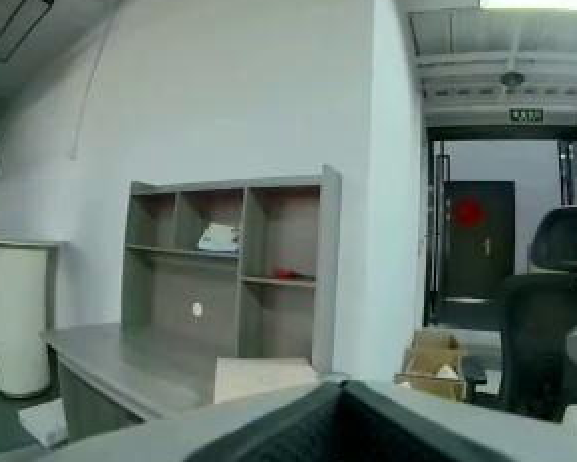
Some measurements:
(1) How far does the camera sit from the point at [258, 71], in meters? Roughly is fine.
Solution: 1.12 m
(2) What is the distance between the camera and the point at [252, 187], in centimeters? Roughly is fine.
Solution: 92 cm
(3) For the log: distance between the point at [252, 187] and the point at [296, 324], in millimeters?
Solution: 447 mm
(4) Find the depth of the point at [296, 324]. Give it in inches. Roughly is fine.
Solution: 37 in
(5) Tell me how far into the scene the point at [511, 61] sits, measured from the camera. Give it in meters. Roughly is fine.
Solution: 1.79 m
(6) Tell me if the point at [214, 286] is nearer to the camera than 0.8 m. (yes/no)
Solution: No
